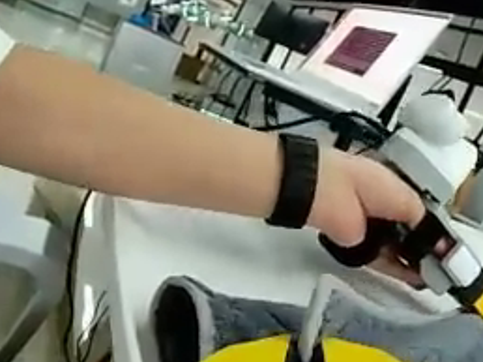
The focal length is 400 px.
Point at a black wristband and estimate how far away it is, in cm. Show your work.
Pixel: (298, 149)
Edges: (288, 228), (300, 135)
Size in the image = √((300 − 288)² + (228 − 135)²) = 94 px
True size ≈ 6.1 cm
Depth = focal length × true size ÷ size in the image = 400 × 6.1 ÷ 94 = 26.0 cm
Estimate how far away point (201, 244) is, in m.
0.27
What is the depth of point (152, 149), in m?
0.23
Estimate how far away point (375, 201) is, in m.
0.27
